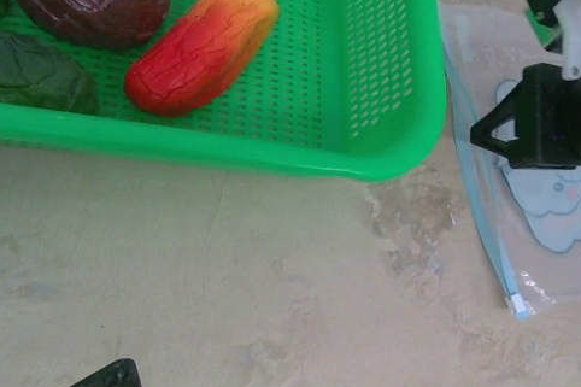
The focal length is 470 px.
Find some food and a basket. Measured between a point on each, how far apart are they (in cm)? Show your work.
Food: at (204, 45), depth ~ 29.0 cm
Basket: at (389, 75), depth ~ 32.1 cm
Difference across the image ~ 11.7 cm
Depth difference = 32.1 - 29.0 = 3.1 cm
Distance = sqrt(difference across the image**2 + depth difference**2) = sqrt(11.7**2 + 3.1**2) = 12.1 cm
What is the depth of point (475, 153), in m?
0.42
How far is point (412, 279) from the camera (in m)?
0.36
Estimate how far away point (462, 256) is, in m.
0.38
